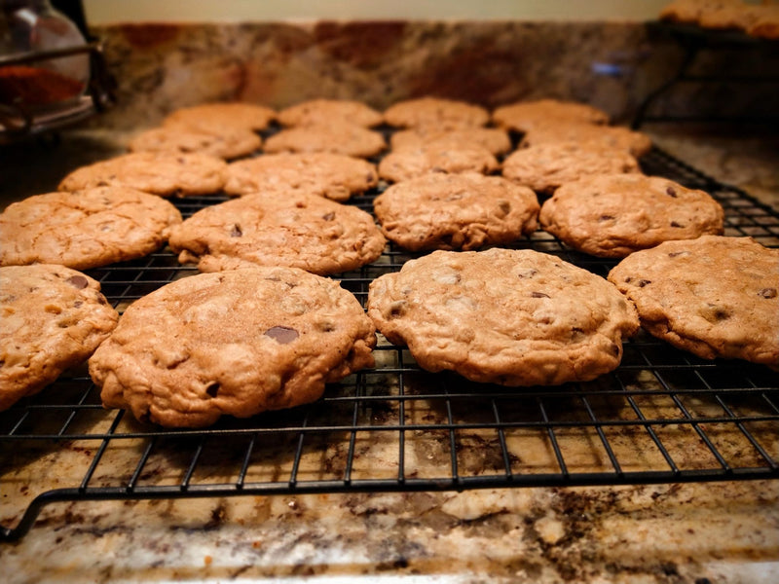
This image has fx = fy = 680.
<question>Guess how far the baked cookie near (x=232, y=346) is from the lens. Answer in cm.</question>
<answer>That's 20.6 cm.</answer>
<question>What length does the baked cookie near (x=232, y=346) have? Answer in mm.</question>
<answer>88 mm, roughly.</answer>
